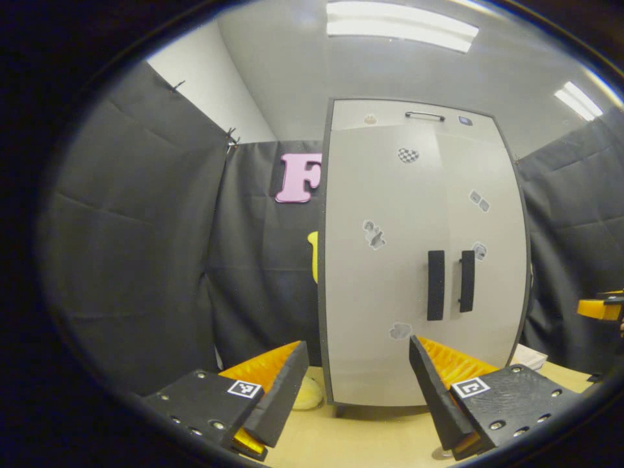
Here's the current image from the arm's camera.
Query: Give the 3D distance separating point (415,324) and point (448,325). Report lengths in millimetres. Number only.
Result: 77
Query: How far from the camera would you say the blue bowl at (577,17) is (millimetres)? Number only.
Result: Not in frame
